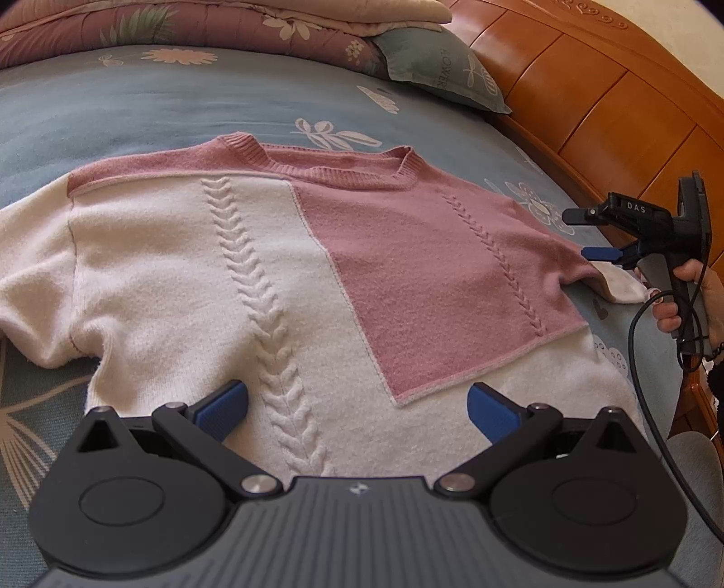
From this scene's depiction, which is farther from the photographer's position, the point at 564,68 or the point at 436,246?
the point at 564,68

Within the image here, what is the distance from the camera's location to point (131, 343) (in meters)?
0.132

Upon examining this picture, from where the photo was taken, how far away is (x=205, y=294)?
168 millimetres

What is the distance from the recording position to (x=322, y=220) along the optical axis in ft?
0.813

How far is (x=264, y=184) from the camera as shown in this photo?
245mm

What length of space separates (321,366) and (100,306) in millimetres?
117

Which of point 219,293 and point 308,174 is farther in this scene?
point 308,174

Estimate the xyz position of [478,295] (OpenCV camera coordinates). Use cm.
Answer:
(9.6, -0.8, 25.7)

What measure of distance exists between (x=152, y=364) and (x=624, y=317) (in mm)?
586

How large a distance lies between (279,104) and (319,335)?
363 mm

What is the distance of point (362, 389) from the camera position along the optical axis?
0.171 m

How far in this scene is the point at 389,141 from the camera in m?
0.427

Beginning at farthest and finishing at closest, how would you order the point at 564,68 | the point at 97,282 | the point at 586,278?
the point at 564,68
the point at 586,278
the point at 97,282

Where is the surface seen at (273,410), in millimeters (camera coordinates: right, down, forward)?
(-39, 48, 147)

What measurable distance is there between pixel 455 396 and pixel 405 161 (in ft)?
0.941

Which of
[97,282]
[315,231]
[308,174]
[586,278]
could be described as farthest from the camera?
[586,278]

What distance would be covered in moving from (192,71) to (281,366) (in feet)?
1.669

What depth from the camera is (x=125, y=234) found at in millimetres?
167

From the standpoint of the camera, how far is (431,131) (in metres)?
0.551

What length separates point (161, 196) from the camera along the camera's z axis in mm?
199

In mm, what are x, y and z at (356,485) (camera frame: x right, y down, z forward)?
(0, 36, 61)

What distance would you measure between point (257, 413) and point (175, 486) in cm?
9.1

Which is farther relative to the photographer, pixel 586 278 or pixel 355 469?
pixel 586 278
